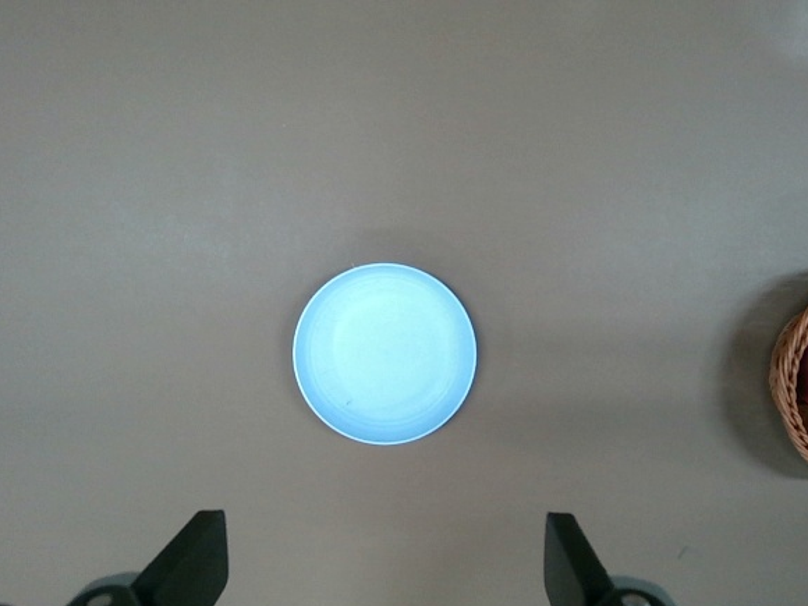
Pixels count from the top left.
Input: Estimate the camera's range to the blue plate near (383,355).
Output: 0.605 m
Input: how much do i slide the jaws over and up or down so they're lined up on the blue plate
Output: left: 0.030 m, then up: 0.006 m
